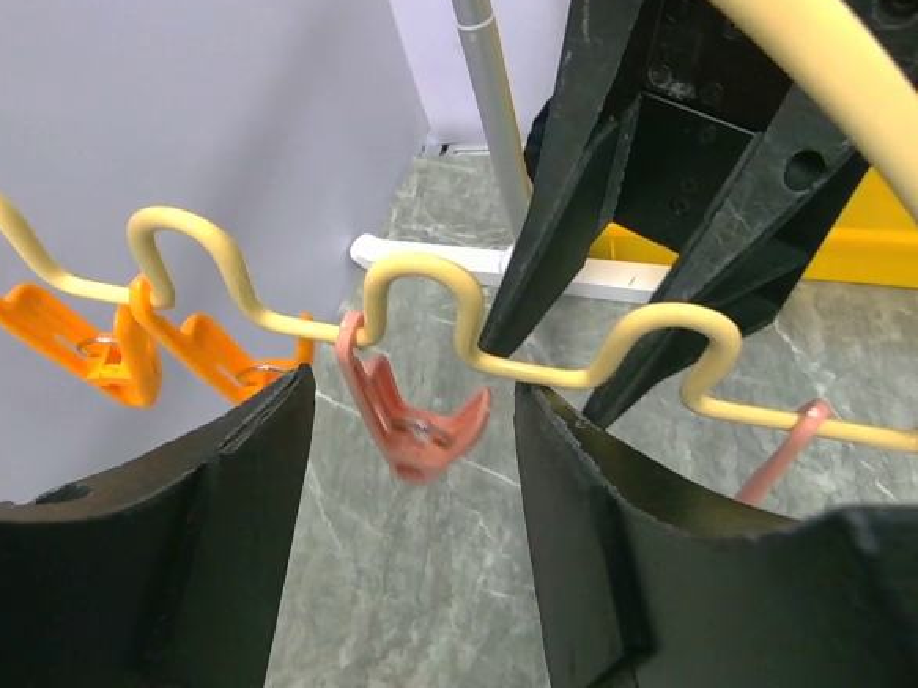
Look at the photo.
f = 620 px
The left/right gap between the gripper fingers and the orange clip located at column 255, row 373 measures 4.3 cm to the left.
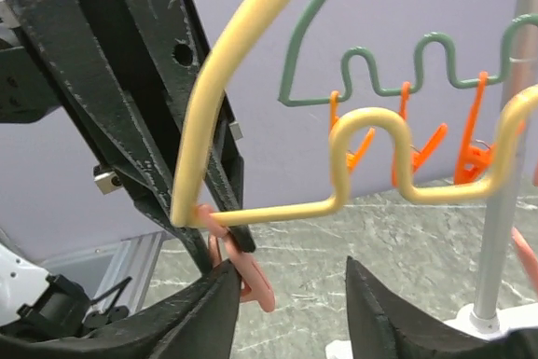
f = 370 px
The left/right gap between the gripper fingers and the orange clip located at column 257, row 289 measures 1.5 cm to the left.
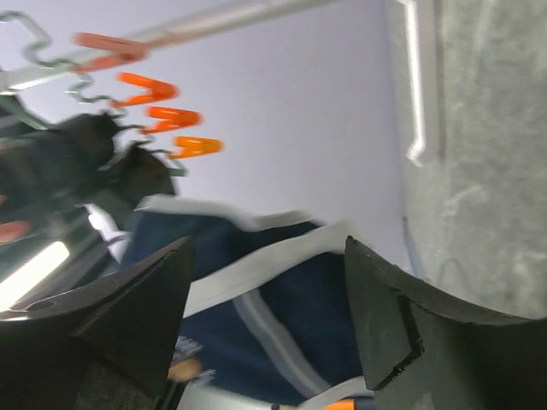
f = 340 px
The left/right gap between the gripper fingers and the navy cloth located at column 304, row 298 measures 1.8 cm to the right.
